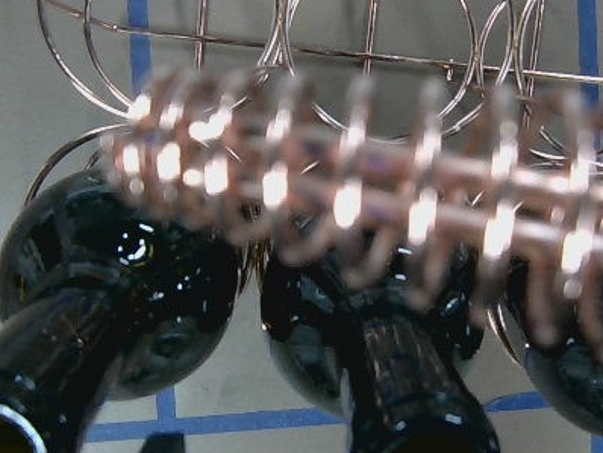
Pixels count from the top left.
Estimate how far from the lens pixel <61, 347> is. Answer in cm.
14.0 centimetres or so.

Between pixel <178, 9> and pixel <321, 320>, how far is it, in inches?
Best guess: 8.7 inches.

